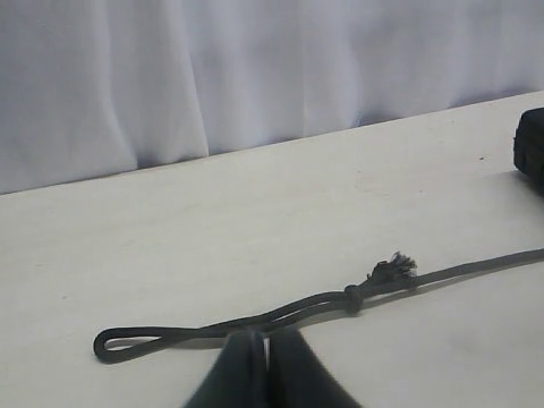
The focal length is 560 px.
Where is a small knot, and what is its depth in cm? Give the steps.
Position in the image: (350, 291)
Endpoints: (352, 284), (355, 314)
Size in pixels = √((355 - 352)² + (314 - 284)²) = 30 px
Physical size ≈ 2.2 cm
Distance = focal length · physical size / size in pixels = 560 · 2.2 / 30 = 41.1 cm
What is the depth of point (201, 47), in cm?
62.6
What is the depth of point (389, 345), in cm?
37.8
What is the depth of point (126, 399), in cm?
36.6
